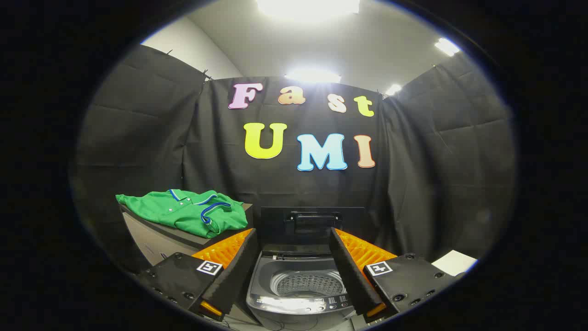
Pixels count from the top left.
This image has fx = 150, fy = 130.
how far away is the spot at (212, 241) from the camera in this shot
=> 21.9 centimeters
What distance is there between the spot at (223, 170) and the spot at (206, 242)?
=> 90.9 centimeters
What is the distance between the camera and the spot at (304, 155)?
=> 106.7 centimeters
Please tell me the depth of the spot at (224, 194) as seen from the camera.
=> 99.3 centimeters
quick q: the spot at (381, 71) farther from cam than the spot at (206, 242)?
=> yes
